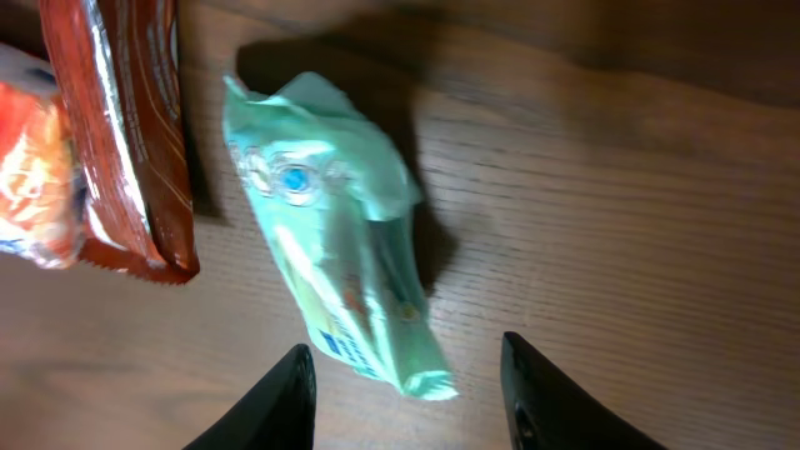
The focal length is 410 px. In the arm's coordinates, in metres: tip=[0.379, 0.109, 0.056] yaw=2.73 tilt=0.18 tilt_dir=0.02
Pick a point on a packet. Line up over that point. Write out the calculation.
Packet: pixel (109, 36)
Going straight down, the gripper lands at: (415, 279)
Error right in the image ~ -0.084 m
Error up in the image ~ 0.068 m
Image right, in the arm's axes = (cos(yaw), sin(yaw)) = (cos(2.73), sin(2.73)) = (-0.916, 0.400)
Image up, in the arm's axes = (-sin(yaw), cos(yaw)) = (-0.400, -0.916)
Move = error right * image right + error up * image up = -0.084 * (-0.916, 0.400) + 0.068 * (-0.400, -0.916) = (0.050, -0.096) m
Target = tip + move = (0.379, 0.109) + (0.050, -0.096) = (0.429, 0.013) m
Length of the move = sqrt(0.050**2 + (-0.096)**2) = 0.108 m
Lined up already (within 0.02 m)? 0.108 >= 0.02, so no
